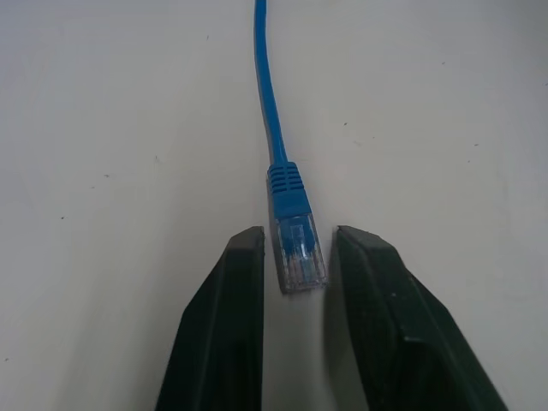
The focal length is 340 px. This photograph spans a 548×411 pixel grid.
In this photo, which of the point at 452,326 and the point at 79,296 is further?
the point at 79,296

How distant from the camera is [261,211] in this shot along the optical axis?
0.359 feet

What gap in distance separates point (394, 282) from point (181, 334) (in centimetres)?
4.3

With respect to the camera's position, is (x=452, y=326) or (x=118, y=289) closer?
(x=452, y=326)

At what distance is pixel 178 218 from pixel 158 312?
0.030 m

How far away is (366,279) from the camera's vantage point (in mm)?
72

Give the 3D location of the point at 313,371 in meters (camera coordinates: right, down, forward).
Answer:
(0.010, 0.043, 0.087)

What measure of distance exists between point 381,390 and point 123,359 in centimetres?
6.8

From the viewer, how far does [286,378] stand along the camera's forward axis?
8.7 cm

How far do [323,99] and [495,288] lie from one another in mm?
85

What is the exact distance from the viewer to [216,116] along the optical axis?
12.6 centimetres

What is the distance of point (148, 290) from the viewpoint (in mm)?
100

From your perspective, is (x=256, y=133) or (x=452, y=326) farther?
(x=256, y=133)

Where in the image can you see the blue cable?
[276, 128]

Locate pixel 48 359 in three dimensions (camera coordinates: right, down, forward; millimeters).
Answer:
(-62, 42, 92)

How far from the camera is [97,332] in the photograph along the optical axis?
9.5cm

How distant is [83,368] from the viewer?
0.091 metres

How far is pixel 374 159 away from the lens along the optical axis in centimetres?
11.8
